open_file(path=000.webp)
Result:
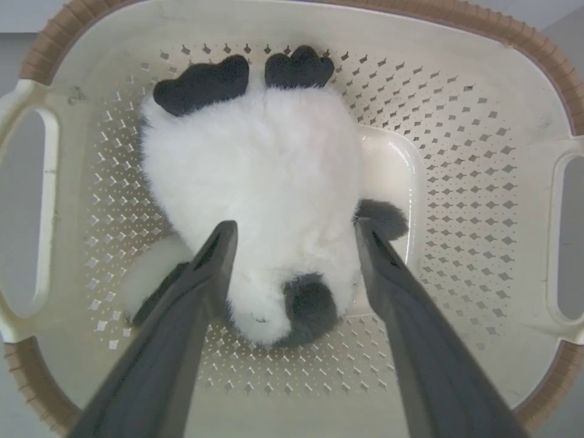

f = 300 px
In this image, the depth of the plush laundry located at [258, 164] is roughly 16.6 centimetres.
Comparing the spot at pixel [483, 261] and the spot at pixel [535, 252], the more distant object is the spot at pixel [483, 261].
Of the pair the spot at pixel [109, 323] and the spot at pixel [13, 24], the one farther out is the spot at pixel [13, 24].
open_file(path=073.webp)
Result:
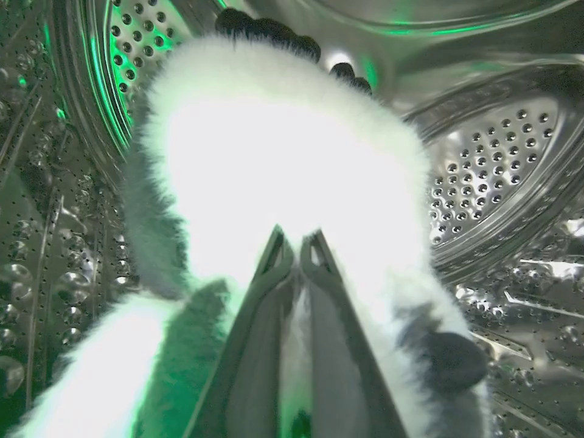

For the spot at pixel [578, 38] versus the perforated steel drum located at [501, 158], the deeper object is the perforated steel drum located at [501, 158].
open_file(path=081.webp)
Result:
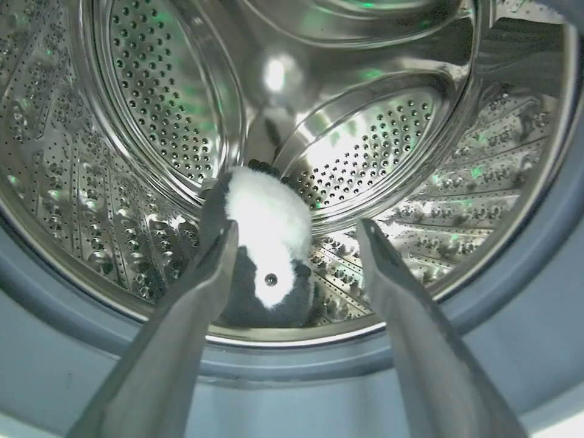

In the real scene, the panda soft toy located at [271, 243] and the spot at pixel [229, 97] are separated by 22.7 centimetres, point to point.
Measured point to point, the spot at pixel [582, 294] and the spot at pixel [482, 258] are 5.4 centimetres apart.
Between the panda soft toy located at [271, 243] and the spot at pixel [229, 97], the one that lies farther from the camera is the spot at pixel [229, 97].
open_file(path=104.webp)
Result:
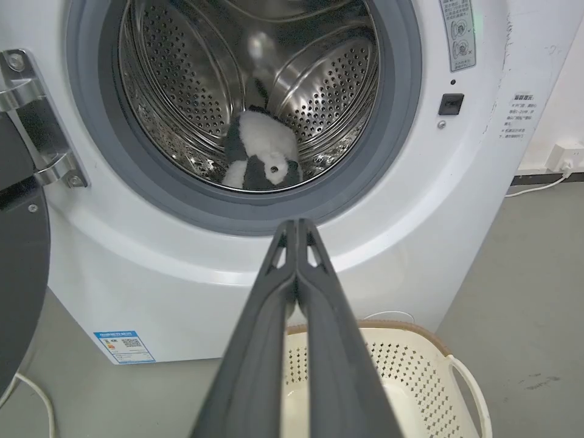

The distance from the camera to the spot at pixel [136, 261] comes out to 39.0 centimetres.
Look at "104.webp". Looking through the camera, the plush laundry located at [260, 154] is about 53.8 centimetres away.
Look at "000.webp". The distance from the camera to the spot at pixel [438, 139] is 26.5 centimetres.
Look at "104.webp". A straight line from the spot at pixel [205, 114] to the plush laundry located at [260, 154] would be 19.7 centimetres long.
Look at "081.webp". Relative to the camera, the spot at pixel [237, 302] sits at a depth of 29.7 centimetres.
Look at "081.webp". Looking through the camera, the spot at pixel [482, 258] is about 16.7 centimetres away.
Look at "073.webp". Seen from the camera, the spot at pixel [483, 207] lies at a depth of 32.8 centimetres.
